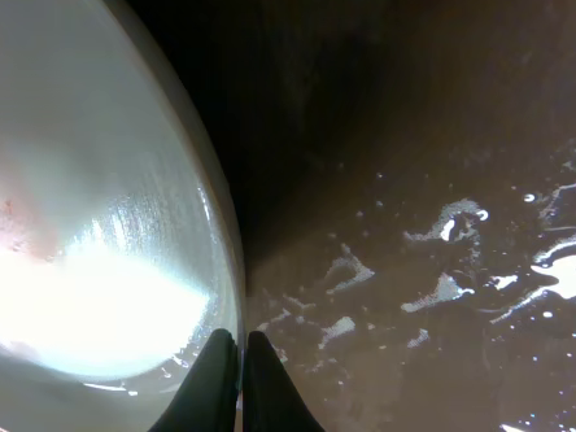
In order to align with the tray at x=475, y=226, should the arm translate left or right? Right.
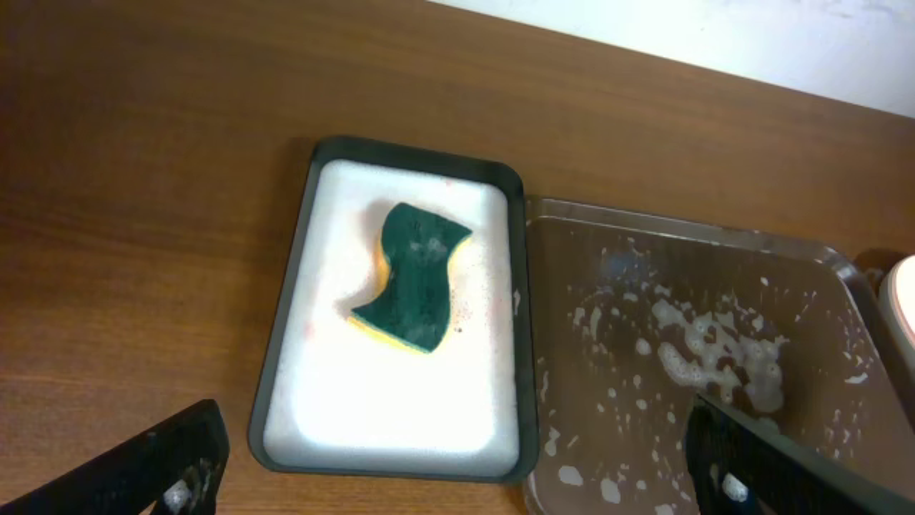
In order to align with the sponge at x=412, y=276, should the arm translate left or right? Left.
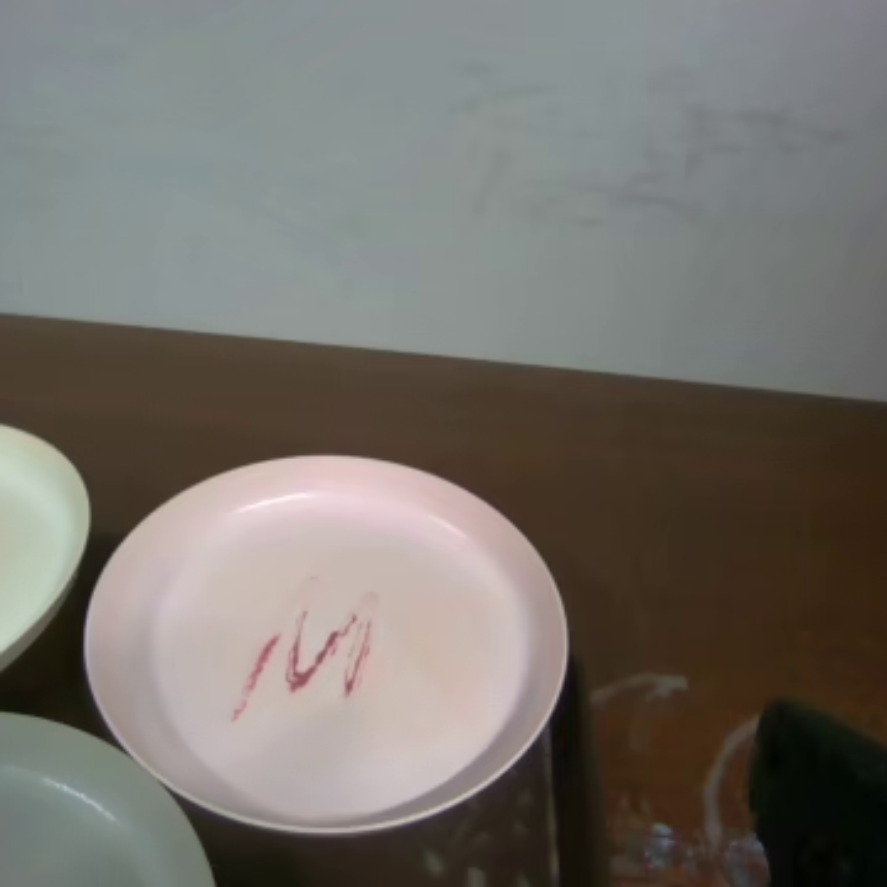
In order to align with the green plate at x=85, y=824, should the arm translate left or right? Left.
